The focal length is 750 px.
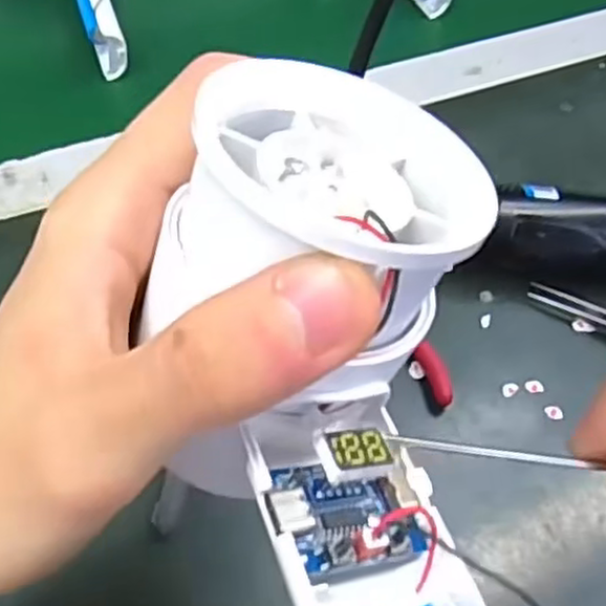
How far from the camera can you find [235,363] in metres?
0.12

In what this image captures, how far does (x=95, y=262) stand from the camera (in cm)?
14.6

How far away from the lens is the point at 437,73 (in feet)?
1.52

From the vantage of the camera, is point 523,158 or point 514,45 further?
point 514,45

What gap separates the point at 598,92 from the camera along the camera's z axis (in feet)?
1.52

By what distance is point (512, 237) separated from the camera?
1.146 ft

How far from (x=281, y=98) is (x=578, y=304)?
260 mm

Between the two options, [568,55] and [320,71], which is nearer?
[320,71]

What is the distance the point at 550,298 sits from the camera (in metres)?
0.37

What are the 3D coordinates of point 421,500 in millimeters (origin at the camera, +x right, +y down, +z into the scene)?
(23, 38, 145)

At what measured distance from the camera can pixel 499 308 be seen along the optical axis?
36.6 cm

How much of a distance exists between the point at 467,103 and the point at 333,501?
1.160ft

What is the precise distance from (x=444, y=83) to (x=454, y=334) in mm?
177

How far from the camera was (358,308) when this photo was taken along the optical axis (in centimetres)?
11.8

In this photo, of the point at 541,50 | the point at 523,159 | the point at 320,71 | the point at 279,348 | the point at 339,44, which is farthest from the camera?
the point at 339,44

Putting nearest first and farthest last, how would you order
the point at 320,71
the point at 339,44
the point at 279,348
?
the point at 279,348
the point at 320,71
the point at 339,44

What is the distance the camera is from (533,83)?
0.46 metres

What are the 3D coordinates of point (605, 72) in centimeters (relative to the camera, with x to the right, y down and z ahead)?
(18.7, -14.3, 47.6)

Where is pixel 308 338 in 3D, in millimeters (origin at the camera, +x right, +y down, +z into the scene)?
(1, 6, 118)

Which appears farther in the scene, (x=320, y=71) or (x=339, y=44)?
(x=339, y=44)

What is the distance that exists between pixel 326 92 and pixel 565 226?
0.747 feet

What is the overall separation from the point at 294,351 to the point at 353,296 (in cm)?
1.3

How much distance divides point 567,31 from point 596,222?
0.611 ft
